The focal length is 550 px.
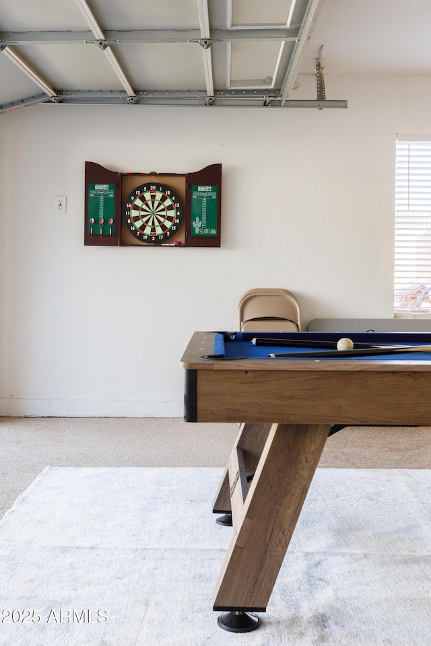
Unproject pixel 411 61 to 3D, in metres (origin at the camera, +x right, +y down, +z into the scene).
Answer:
(1.44, -1.93, 4.07)

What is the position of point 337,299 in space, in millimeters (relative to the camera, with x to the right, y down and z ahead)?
(970, -190, 4371)

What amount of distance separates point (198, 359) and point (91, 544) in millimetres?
1000

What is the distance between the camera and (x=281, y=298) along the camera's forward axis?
13.9 ft

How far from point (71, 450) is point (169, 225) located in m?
1.85

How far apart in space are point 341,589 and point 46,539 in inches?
44.4

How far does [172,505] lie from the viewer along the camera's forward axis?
253cm

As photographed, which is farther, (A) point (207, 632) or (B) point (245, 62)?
(B) point (245, 62)

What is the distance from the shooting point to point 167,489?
2.74 m

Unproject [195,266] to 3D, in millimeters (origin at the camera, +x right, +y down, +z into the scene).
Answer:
(-157, -451, 4363)

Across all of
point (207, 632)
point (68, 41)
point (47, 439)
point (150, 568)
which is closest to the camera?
point (207, 632)

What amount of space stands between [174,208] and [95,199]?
0.62 m

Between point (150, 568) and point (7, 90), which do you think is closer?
point (150, 568)

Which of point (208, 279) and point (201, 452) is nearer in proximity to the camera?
point (201, 452)

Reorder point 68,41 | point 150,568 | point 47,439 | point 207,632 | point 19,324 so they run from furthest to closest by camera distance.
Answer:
point 19,324
point 47,439
point 68,41
point 150,568
point 207,632

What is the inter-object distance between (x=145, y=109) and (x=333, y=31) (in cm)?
152

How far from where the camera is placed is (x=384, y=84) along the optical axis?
4309 mm

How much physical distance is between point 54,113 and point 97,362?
1.99m

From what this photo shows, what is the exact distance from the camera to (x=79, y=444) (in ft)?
11.8

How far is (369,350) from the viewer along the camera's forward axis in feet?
6.04

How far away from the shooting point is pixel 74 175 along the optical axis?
4352 mm

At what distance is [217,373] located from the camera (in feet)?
5.08

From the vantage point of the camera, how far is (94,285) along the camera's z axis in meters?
4.39
